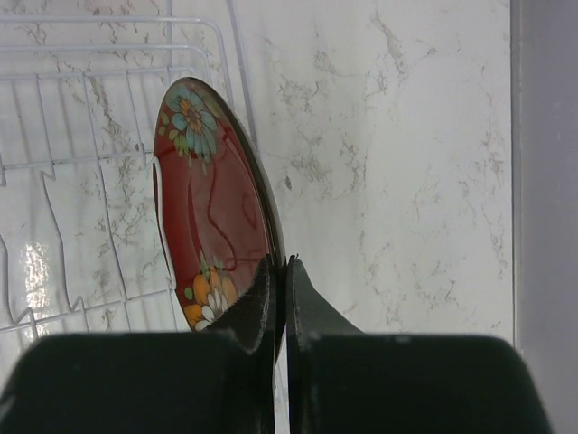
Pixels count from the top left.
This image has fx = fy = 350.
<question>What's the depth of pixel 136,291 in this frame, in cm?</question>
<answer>About 28.8 cm.</answer>
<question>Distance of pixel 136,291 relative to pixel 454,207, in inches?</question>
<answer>About 13.1 in.</answer>
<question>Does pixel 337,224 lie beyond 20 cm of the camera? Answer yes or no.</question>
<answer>yes</answer>
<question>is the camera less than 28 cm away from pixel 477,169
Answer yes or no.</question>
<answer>no</answer>
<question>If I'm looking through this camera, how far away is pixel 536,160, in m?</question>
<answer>Its depth is about 0.457 m.</answer>
